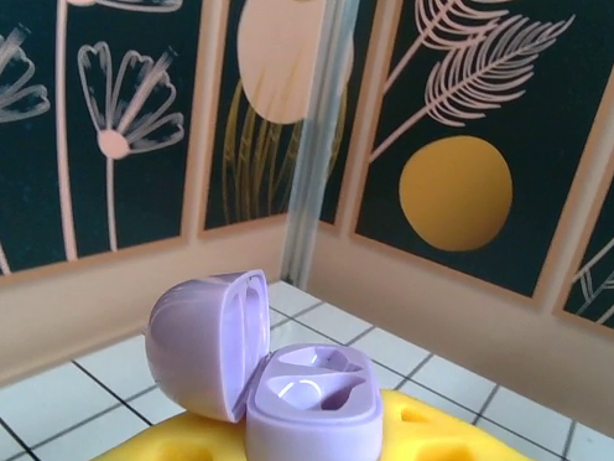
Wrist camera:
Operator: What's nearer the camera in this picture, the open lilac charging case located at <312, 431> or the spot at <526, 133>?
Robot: The open lilac charging case located at <312, 431>.
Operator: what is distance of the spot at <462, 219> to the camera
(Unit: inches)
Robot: About 29.7 in.
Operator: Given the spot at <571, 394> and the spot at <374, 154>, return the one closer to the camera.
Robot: The spot at <571, 394>.
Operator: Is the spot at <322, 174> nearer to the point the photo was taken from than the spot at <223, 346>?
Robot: No.
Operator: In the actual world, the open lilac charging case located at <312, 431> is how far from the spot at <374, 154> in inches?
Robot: About 31.0 in.
